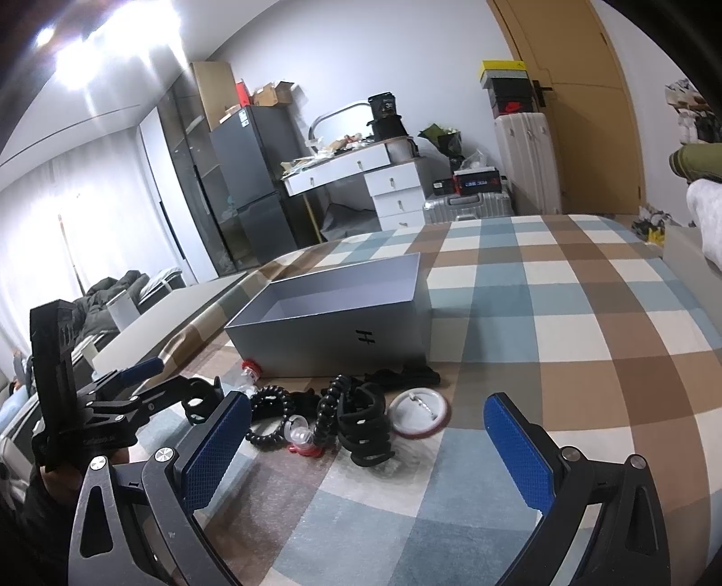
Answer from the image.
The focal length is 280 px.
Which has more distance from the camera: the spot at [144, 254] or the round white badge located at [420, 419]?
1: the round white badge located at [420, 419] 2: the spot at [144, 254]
2
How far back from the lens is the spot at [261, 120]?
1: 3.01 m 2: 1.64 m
2
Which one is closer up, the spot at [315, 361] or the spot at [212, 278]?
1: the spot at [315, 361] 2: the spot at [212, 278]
1
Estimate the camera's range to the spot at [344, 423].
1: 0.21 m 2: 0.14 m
2
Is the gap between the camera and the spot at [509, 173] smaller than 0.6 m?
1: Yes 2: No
2
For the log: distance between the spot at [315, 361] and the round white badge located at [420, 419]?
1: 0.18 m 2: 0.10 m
2
